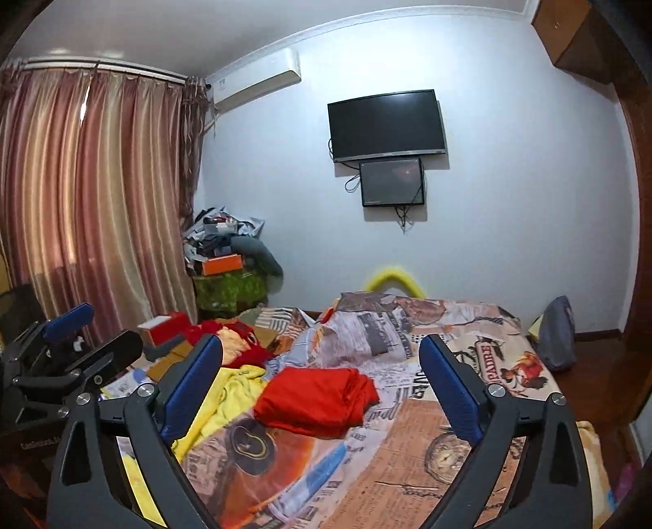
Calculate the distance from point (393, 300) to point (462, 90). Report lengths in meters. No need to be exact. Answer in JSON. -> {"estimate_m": 1.4}
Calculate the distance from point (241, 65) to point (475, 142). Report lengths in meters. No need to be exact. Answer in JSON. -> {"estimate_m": 2.0}
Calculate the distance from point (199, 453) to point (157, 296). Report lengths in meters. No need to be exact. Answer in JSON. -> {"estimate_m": 1.6}
